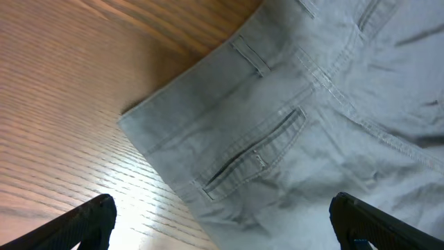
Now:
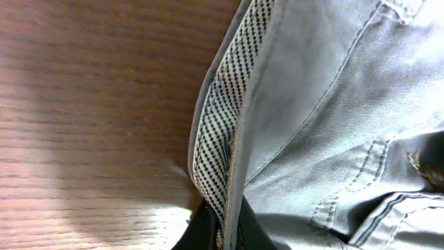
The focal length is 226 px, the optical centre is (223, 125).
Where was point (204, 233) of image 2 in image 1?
on the gripper
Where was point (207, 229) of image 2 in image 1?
on the gripper
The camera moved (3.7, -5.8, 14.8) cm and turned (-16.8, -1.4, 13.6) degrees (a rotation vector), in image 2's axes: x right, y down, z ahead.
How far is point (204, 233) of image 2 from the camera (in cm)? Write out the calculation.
In image 1: it moves with the camera, so can't triangulate
Depth ~ 6.1 cm
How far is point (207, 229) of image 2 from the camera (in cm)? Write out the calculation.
In image 1: it moves with the camera, so can't triangulate
Depth ~ 6.4 cm
